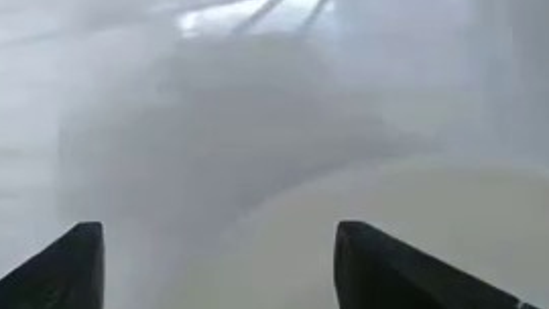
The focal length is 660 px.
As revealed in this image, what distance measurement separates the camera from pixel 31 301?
0.239 ft

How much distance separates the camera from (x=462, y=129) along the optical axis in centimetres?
22.3

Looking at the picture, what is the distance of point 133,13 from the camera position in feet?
0.680

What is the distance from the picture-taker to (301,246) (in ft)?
0.725

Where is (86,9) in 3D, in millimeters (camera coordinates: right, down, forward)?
(-61, -47, 205)

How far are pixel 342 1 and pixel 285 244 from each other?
81mm

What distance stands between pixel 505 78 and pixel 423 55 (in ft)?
0.088

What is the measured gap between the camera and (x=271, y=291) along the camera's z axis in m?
0.221

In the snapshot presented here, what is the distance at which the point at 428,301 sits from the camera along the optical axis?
81mm

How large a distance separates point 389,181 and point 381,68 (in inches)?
1.45

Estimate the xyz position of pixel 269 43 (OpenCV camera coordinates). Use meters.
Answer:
(-0.002, -0.036, 0.213)

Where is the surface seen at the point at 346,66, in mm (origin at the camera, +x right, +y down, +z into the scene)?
(22, -28, 217)

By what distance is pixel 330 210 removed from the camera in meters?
0.221

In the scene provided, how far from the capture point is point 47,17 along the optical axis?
0.204 m

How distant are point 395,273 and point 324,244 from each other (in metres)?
0.133

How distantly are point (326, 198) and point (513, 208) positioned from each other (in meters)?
0.060

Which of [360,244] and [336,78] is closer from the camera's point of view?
[360,244]

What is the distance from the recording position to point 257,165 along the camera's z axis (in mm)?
217

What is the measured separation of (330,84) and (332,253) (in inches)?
2.16

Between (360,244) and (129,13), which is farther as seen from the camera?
(129,13)
